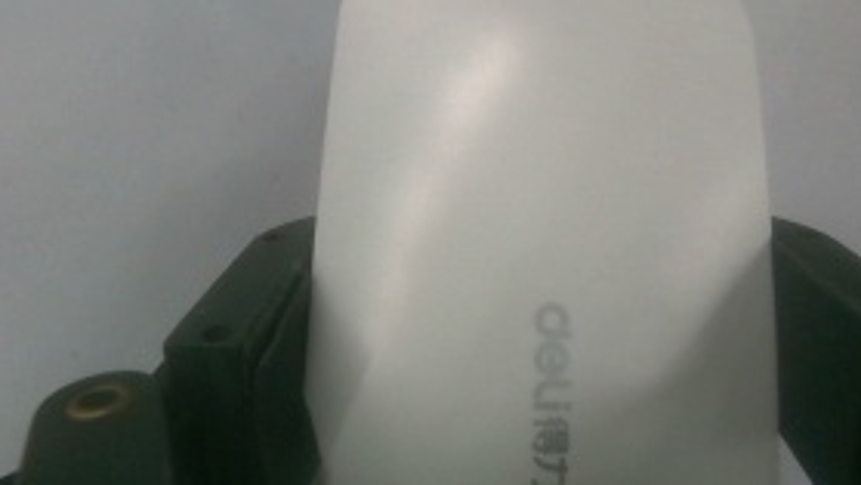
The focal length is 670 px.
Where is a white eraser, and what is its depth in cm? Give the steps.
Pixel: (544, 387)
Edges: (316, 264), (766, 264)
Apparent size = 766 - 316 = 450 px
Real size ≈ 5.9 cm
Distance = focal length × real size / apparent size = 670 × 5.9 / 450 = 8.8 cm
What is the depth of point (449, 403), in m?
0.08
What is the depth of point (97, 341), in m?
0.16
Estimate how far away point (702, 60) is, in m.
0.09
